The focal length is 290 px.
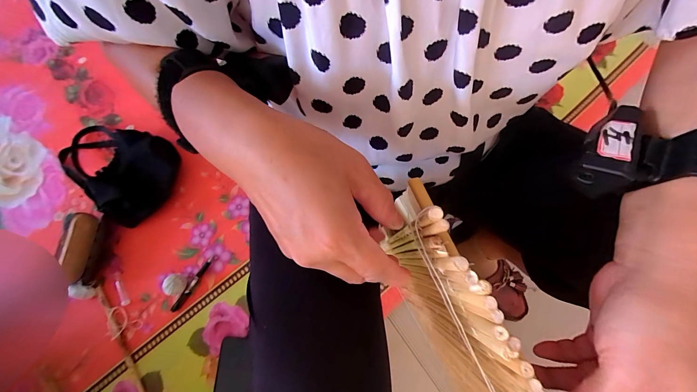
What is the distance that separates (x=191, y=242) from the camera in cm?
67.4

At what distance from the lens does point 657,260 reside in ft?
0.57

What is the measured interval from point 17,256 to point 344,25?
2.758ft

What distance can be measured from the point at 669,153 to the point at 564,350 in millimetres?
162

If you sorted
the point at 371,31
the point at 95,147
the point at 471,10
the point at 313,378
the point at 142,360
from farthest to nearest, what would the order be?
the point at 95,147 > the point at 142,360 > the point at 313,378 > the point at 371,31 > the point at 471,10

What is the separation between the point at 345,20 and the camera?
0.582 feet

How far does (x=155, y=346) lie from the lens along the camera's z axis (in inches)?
24.07

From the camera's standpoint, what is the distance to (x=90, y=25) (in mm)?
198

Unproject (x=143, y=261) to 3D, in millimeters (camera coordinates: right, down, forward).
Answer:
(-452, 143, 648)

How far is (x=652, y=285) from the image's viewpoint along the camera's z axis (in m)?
0.17

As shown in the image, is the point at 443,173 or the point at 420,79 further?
the point at 443,173

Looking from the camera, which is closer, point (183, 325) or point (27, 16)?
point (183, 325)

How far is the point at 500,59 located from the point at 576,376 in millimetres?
242

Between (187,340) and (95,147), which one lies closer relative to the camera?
(187,340)

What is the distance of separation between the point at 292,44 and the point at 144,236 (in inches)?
25.84

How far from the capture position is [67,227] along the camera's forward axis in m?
0.61

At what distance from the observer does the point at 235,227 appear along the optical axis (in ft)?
2.24

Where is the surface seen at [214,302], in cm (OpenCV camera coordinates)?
(-29.2, 23.2, 64.0)

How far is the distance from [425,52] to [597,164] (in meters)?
0.14

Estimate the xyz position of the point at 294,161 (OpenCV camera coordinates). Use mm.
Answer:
(-29, -19, 161)

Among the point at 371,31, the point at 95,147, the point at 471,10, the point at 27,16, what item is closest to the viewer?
the point at 471,10

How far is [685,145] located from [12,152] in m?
1.18

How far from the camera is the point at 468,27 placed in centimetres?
17.3
